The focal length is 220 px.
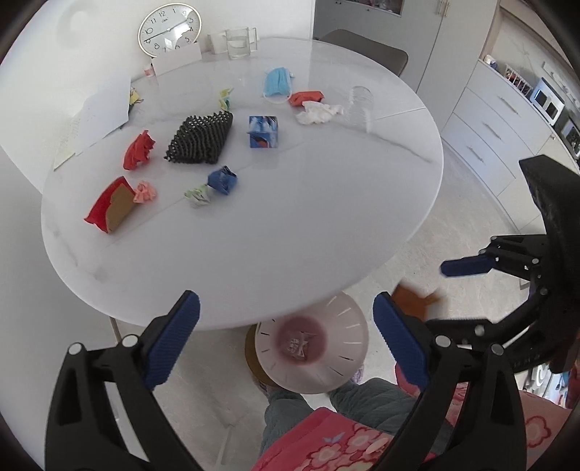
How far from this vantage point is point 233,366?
0.840 m

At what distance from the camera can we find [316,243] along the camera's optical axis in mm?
295

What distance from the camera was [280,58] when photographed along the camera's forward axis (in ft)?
1.943

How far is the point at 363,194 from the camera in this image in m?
0.333

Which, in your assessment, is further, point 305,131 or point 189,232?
point 305,131

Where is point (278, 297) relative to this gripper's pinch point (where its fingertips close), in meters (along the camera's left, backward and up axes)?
(0.009, -0.132, -0.040)

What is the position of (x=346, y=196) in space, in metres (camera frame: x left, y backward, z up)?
(-0.093, -0.329, 0.060)

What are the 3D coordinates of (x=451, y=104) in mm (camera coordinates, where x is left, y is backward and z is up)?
(-1411, -1252, 1114)

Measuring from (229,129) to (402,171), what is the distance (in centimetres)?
33.7

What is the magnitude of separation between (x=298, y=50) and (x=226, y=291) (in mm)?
884

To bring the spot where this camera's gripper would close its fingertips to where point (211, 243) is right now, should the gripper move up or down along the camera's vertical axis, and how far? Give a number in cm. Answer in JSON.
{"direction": "up", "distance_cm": 2.5}

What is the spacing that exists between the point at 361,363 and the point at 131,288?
46.4cm

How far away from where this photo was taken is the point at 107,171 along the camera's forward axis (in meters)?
0.356

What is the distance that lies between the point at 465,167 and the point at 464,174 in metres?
0.112

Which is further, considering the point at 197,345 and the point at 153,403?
the point at 197,345

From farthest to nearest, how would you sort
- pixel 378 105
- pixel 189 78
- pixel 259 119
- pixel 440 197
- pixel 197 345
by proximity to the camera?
pixel 440 197 > pixel 197 345 > pixel 189 78 > pixel 378 105 > pixel 259 119

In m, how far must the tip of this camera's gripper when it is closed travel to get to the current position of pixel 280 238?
0.169

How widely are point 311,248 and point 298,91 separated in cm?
41.8

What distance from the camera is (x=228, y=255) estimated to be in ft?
0.934

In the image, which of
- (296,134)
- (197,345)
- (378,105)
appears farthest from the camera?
(197,345)

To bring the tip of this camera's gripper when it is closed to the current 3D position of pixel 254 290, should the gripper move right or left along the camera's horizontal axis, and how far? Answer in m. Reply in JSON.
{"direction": "left", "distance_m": 0.038}

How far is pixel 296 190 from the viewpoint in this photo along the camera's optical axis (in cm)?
33.2

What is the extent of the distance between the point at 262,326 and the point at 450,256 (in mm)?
1213

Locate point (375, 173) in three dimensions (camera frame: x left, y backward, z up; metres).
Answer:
(-0.153, -0.354, 0.108)

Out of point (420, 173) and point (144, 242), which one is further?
point (420, 173)

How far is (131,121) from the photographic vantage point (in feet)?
1.434

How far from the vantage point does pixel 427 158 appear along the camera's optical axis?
15.13 inches
